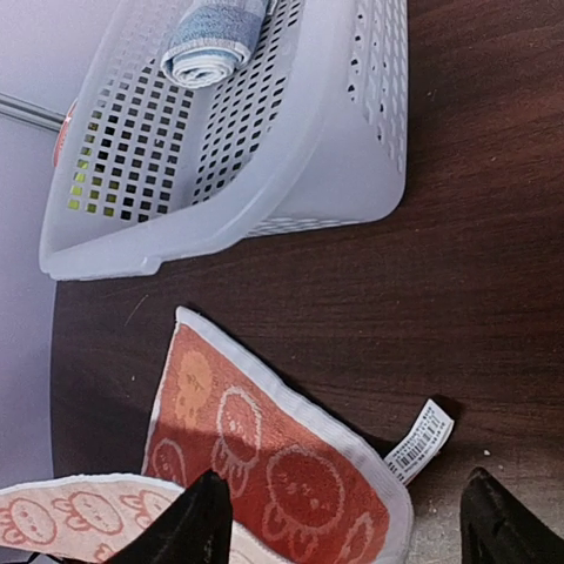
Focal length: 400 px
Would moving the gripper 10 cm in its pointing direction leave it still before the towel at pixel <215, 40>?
yes

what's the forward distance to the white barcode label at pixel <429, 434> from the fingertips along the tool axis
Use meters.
0.049 m

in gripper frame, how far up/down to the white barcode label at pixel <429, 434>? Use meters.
down: 0.029 m

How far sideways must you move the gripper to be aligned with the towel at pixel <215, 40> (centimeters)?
left: 8.8 cm

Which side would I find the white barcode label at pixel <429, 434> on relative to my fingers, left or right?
right

